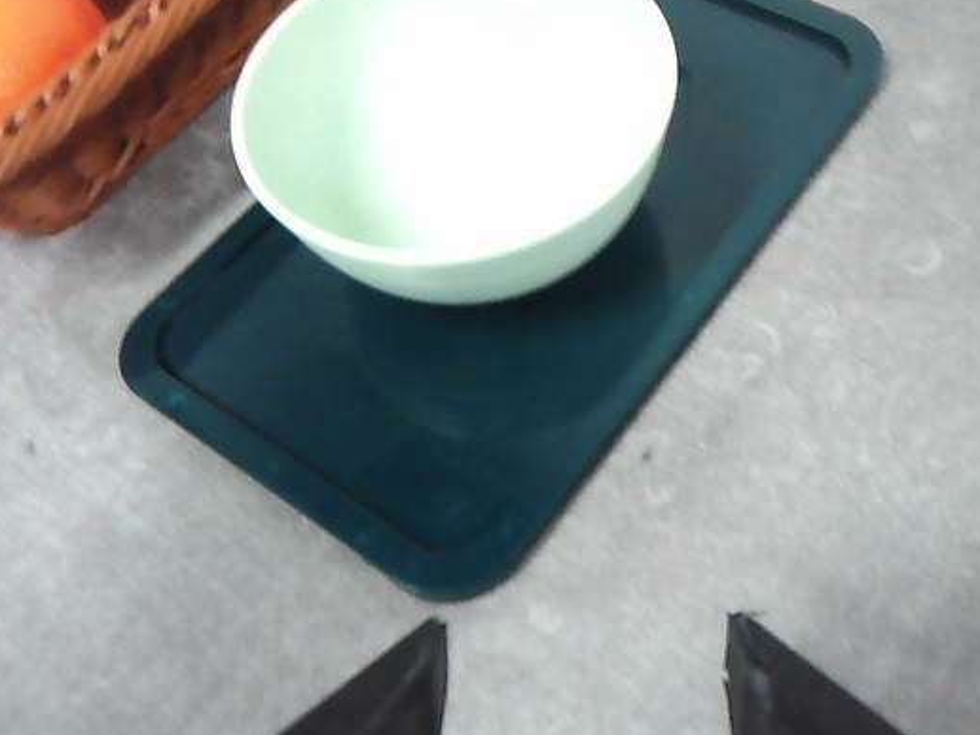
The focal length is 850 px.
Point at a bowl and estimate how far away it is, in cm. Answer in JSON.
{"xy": [455, 139], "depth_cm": 31.1}
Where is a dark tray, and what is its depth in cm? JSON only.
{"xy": [435, 432], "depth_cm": 27.2}
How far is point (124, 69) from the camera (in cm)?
27.3
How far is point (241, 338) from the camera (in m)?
0.29
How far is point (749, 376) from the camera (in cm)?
27.6
